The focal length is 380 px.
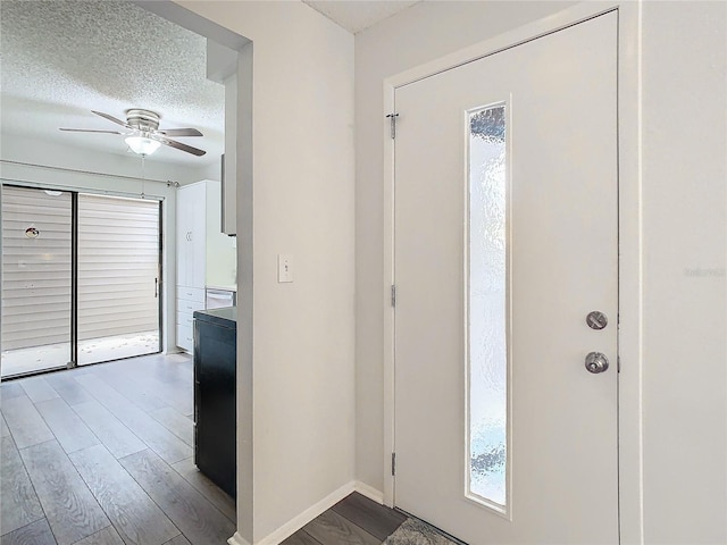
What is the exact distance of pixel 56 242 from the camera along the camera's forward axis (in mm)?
4465

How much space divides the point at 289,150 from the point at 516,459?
1649 mm

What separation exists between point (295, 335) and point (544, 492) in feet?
3.98

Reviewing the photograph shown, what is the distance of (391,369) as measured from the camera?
1.92 meters

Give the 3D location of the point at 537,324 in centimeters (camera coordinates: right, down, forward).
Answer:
(68, 20, 147)

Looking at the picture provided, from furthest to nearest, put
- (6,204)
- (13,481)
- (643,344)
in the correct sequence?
(6,204)
(13,481)
(643,344)

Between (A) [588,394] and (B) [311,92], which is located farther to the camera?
(B) [311,92]

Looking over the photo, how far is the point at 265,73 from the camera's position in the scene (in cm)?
165

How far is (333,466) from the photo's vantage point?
6.55 feet

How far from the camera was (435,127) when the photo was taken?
1.73 meters

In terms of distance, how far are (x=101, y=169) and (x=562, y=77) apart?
519 cm

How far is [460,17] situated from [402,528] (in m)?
2.33

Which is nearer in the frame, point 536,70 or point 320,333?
point 536,70

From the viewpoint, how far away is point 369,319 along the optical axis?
2.03 m

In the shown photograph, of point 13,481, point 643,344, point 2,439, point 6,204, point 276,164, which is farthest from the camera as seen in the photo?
point 6,204

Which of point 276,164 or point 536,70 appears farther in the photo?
point 276,164

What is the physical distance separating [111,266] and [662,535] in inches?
226

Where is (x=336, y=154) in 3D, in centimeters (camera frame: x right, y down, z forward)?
(-14, -62, 198)

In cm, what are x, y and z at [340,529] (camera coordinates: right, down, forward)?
(-11, 121, 179)

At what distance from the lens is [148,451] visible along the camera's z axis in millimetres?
2564

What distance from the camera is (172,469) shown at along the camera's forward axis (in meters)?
2.34

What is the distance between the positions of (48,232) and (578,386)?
546 cm

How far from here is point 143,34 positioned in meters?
2.26
